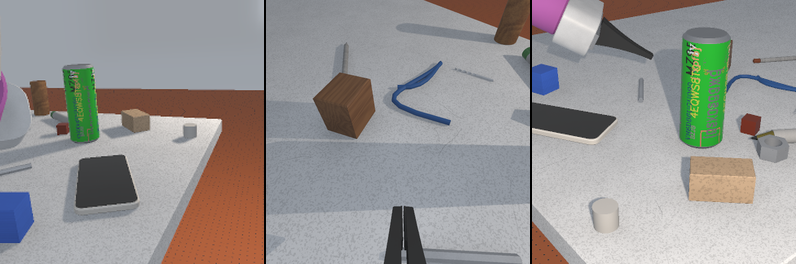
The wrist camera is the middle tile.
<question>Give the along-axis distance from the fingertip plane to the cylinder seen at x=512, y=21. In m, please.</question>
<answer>Roughly 0.267 m.</answer>
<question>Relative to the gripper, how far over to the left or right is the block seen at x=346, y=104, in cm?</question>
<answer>Left: 5.0 cm.</answer>
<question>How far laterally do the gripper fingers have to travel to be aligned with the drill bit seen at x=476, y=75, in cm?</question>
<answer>Right: 11.1 cm.</answer>
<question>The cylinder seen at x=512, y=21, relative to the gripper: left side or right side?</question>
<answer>Right.</answer>
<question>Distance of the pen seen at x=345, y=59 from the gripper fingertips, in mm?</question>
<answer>Roughly 262 mm.</answer>
